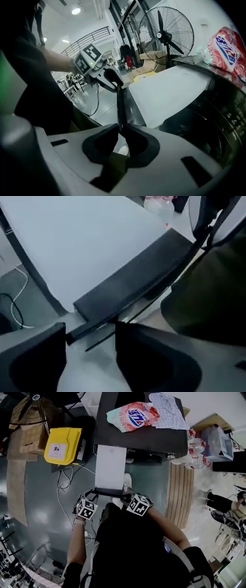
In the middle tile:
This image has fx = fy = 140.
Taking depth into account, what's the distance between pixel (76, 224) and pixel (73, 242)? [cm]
roughly 2.7 cm
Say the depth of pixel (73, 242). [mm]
roughly 138 mm
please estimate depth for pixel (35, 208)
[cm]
roughly 15.3 cm
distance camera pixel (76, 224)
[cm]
roughly 14.6 cm
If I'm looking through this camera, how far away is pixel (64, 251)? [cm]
roughly 13.3 cm
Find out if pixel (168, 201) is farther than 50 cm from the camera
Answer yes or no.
yes
